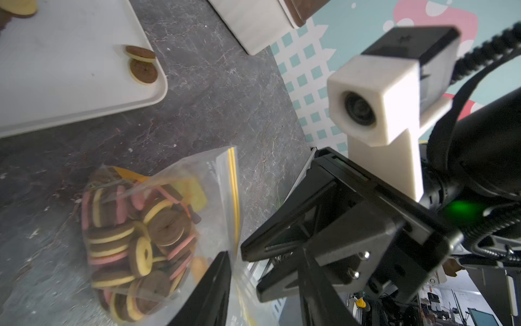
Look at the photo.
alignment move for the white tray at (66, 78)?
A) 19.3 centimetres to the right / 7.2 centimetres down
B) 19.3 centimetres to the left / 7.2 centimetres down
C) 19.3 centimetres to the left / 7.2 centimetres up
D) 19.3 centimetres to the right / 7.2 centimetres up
C
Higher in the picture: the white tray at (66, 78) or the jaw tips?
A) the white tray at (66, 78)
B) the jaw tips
A
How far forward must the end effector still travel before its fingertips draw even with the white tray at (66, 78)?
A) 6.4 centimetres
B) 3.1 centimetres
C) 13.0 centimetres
C
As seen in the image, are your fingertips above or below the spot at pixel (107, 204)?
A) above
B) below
B
